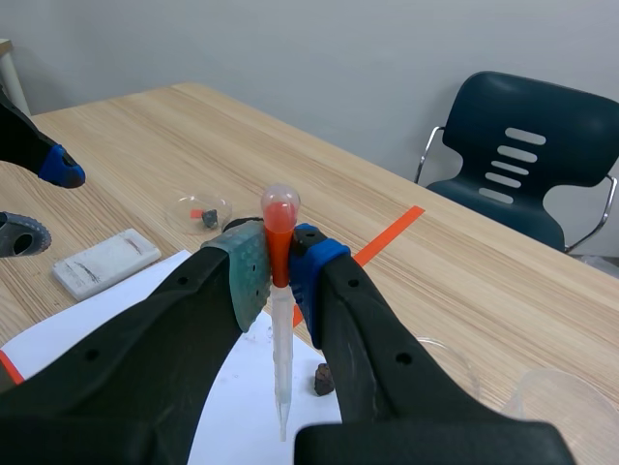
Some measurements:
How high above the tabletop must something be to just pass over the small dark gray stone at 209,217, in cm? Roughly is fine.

2 cm.

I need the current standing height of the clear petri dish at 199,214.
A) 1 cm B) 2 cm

B

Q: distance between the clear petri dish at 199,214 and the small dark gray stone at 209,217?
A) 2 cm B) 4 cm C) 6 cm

B

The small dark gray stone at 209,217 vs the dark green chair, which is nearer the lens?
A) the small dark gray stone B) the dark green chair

A

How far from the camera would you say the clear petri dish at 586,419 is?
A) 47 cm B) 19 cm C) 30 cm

C

